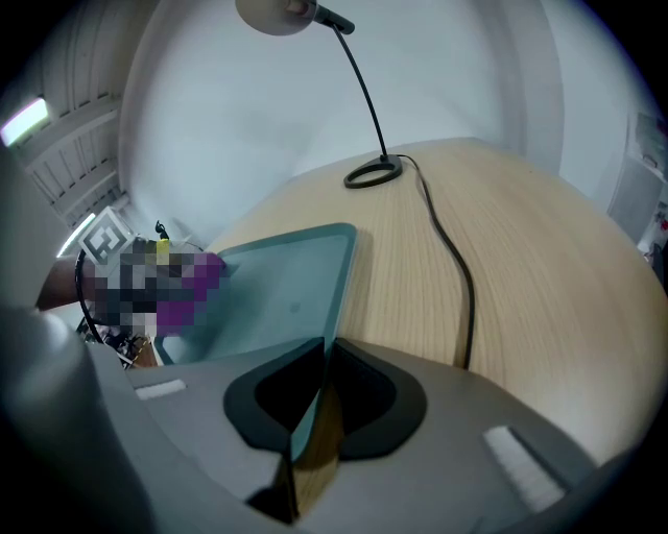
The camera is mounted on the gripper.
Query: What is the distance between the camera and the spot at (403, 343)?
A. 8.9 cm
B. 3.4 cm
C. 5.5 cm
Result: A
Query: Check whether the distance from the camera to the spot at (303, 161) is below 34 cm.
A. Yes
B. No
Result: B
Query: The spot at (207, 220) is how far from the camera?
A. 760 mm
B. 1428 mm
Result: B
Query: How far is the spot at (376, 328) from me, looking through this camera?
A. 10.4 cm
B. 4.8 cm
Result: A
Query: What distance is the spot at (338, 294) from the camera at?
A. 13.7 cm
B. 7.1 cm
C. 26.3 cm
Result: A
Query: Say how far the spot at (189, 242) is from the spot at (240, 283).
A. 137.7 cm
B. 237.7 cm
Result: B
